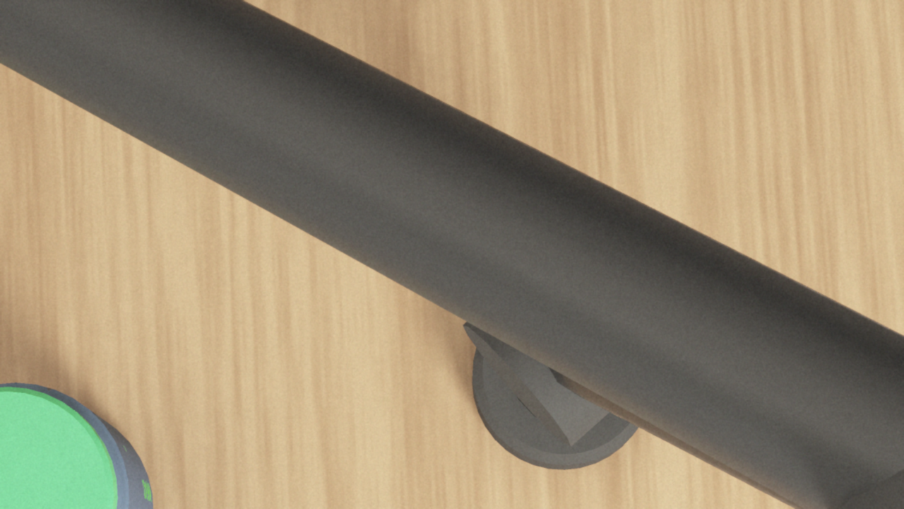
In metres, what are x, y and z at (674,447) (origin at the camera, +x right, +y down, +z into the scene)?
(0.093, 0.081, 1.096)

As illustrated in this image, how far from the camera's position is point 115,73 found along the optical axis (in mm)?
650

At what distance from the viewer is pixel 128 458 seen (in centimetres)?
102.9

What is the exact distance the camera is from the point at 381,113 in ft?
2.028

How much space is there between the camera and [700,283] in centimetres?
57.6

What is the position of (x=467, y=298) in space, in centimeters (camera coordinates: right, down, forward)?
(0.4, 1.0, 60.4)

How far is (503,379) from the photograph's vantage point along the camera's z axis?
37.30 inches

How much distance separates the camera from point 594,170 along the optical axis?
111.4 centimetres

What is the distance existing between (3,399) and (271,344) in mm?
148

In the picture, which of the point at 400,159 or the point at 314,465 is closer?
the point at 400,159

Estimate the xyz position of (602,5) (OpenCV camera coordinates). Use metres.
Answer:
(0.065, -0.107, 1.125)

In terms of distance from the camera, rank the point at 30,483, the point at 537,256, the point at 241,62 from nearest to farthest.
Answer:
the point at 537,256
the point at 241,62
the point at 30,483

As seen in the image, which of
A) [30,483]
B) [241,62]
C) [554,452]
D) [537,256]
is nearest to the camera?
[537,256]

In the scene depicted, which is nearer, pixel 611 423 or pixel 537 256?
pixel 537 256

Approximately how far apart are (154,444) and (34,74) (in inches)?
17.37

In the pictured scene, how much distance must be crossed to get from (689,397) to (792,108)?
56.2cm

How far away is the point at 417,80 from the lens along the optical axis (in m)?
1.120

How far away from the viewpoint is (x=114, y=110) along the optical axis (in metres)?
0.656

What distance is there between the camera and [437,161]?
606mm

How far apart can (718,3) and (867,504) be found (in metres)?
0.604

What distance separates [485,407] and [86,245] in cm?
18.6

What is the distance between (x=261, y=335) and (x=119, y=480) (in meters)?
0.124

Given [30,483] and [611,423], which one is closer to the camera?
[30,483]
